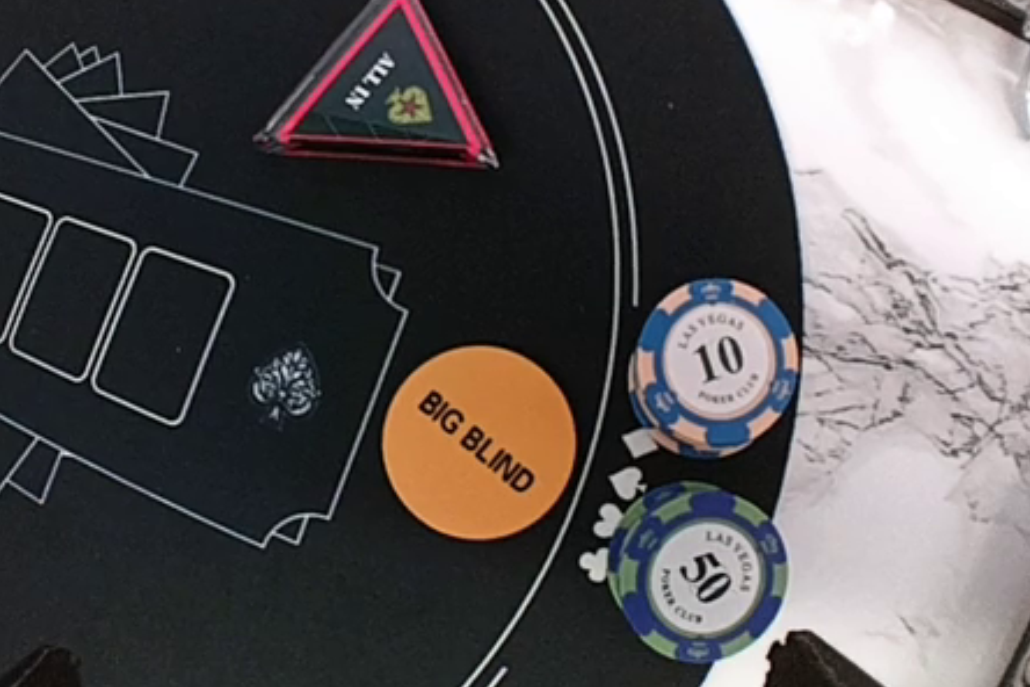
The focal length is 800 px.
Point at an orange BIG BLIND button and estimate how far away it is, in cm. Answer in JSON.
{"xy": [476, 435], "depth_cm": 19.9}
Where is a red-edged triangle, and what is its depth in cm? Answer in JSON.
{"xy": [383, 93], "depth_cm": 22.3}
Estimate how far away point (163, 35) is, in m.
0.25
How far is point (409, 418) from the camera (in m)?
0.20
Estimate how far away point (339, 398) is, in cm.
21.0
